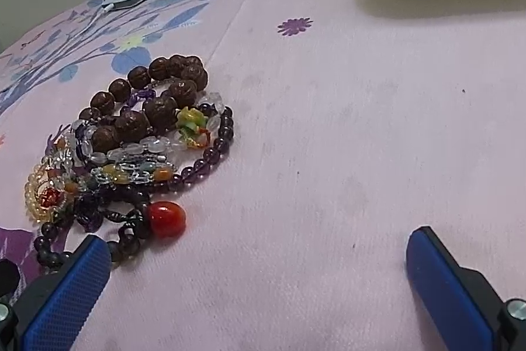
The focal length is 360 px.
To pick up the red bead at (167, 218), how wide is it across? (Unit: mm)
15 mm or so.
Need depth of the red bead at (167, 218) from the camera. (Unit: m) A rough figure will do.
It's 0.14 m away.
